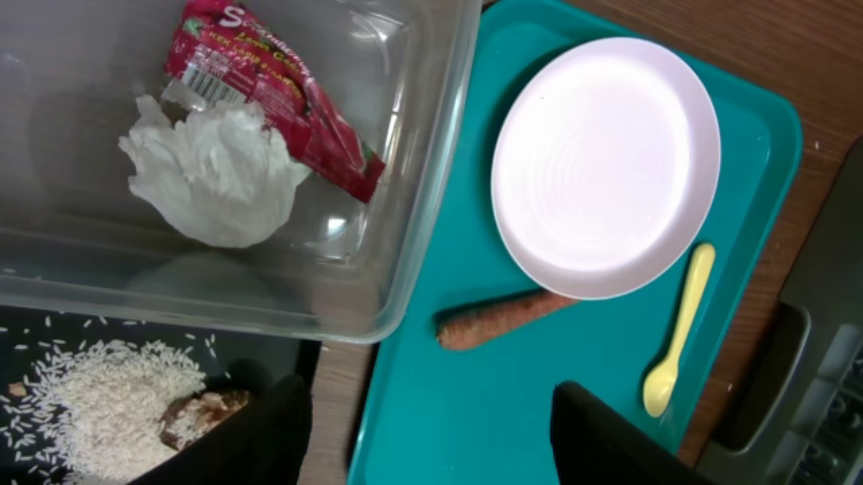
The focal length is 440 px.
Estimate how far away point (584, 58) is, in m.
0.301
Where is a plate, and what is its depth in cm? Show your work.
Position in the image: (607, 166)
Endpoints: (606, 39), (606, 297)
Size in the image = 297 − 39 = 258 px
True size ≈ 18.9 cm
Distance = focal length × true size ÷ size in the image = 440 × 18.9 ÷ 258 = 32.2 cm
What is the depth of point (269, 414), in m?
0.073
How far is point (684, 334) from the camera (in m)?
0.380
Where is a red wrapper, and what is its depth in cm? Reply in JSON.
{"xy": [232, 61], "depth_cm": 24.4}
